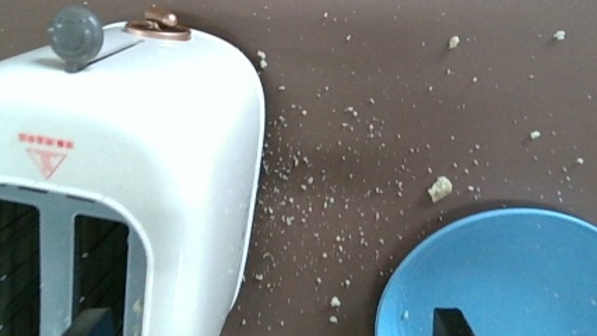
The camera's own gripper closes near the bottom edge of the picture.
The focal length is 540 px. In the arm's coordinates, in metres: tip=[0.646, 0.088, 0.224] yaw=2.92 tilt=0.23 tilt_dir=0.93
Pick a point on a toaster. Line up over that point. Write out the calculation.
Toaster: pixel (95, 158)
Going straight down, the gripper lands at: (323, 109)
Offset right in the picture ≈ -0.084 m
Offset up in the picture ≈ 0.026 m (measured parallel to the ground, though from here the point appears below the landing spot)
Picture right, in the arm's axes = (cos(yaw), sin(yaw)) = (cos(2.92), sin(2.92)) = (-0.976, 0.220)
Picture up, in the arm's axes = (-sin(yaw), cos(yaw)) = (-0.220, -0.976)
Move = offset right * picture right + offset up * picture up = -0.084 * (-0.976, 0.220) + 0.026 * (-0.220, -0.976) = (0.076, -0.044) m
Target = tip + move = (0.646, 0.088) + (0.076, -0.044) = (0.722, 0.044) m
Distance to move = sqrt(0.076^2 + (-0.044)^2) = 0.088 m
Lined up already (within 0.02 m)? 0.088 >= 0.02, so no
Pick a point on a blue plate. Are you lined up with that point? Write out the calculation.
Blue plate: pixel (558, 301)
Going straight down, the gripper lands at: (323, 109)
Offset right in the picture ≈ 0.172 m
Offset up in the picture ≈ -0.145 m
Picture right, in the arm's axes = (cos(yaw), sin(yaw)) = (cos(2.92), sin(2.92)) = (-0.976, 0.220)
Picture up, in the arm's axes = (-sin(yaw), cos(yaw)) = (-0.220, -0.976)
Move = offset right * picture right + offset up * picture up = 0.172 * (-0.976, 0.220) + (-0.145) * (-0.220, -0.976) = (-0.136, 0.179) m
Target = tip + move = (0.646, 0.088) + (-0.136, 0.179) = (0.510, 0.267) m
Distance to move = sqrt((-0.136)^2 + 0.179^2) = 0.225 m
Lined up (within 0.02 m)? 0.225 >= 0.02, so no
